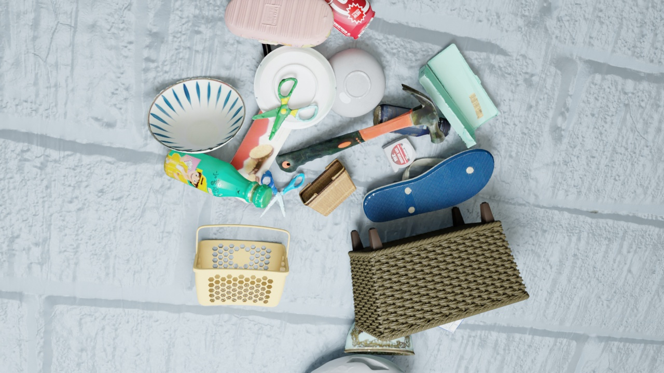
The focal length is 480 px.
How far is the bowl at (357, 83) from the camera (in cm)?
93.4
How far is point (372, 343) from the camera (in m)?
1.036
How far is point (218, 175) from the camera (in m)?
0.865
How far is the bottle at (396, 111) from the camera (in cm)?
98.1
